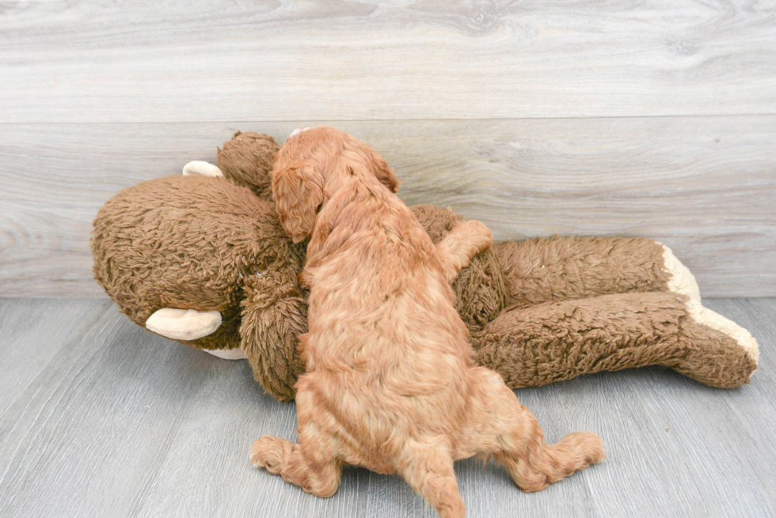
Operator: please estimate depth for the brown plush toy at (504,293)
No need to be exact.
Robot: 70 centimeters
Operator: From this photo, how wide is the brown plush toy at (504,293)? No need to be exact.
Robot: 20 centimeters
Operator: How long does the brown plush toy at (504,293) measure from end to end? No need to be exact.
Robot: 60 centimeters
